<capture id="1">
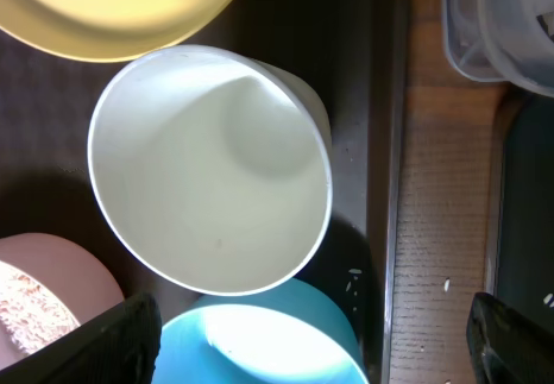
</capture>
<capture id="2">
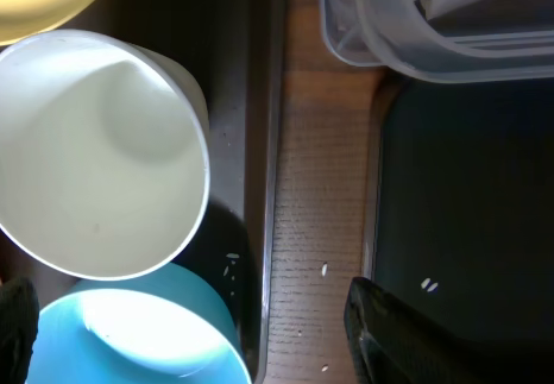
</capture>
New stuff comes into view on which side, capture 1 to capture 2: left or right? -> Right.
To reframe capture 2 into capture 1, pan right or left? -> Left.
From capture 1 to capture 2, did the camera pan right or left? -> Right.
